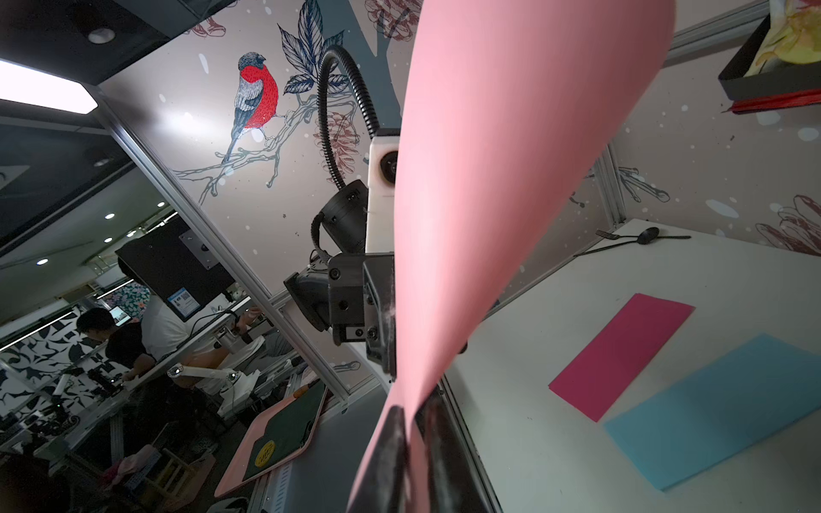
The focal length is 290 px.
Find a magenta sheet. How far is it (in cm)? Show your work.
Pixel: (621, 354)
Opposite edges: (571, 405), (663, 299)
Apparent span = √((663 - 571)² + (405 - 299)²) = 140 px
Real span ≈ 29.6 cm
Distance from the camera = focal length × real span / apparent span = 290 × 29.6 / 140 = 61.3 cm
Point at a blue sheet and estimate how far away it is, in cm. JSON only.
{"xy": [719, 409], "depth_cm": 42.6}
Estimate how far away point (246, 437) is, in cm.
101.8
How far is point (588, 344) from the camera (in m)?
0.621
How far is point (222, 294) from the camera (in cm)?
90.8
